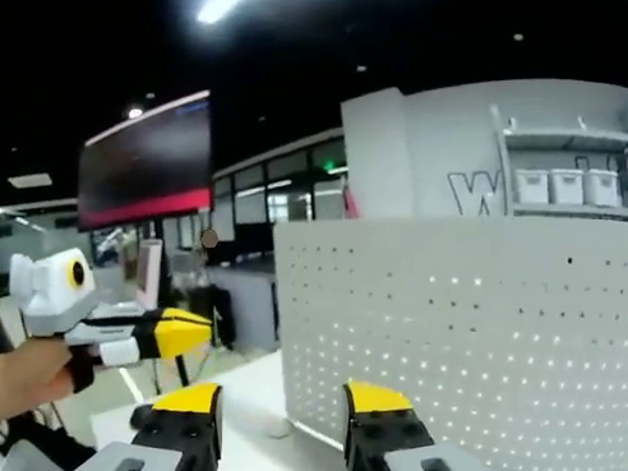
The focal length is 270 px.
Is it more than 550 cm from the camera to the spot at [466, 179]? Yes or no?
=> no
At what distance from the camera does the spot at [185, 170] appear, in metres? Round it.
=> 0.64 m
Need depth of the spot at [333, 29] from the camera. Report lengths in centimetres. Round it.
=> 175 cm
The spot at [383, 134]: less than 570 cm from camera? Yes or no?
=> yes
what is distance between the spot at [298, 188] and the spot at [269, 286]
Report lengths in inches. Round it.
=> 90 in
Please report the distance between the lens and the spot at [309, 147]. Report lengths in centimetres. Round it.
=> 408 cm
